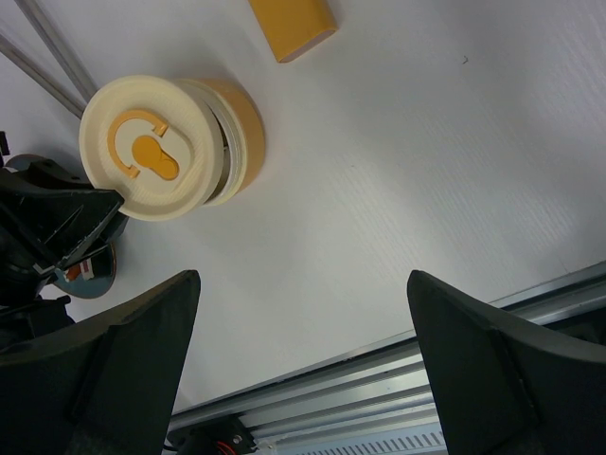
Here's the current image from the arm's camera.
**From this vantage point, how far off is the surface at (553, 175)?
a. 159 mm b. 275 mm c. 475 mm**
b.

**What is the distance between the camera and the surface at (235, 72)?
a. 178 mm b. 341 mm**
b.

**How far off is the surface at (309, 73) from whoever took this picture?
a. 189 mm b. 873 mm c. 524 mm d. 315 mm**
d.

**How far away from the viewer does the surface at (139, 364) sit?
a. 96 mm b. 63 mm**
a.

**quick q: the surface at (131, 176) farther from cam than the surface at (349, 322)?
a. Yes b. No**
b.

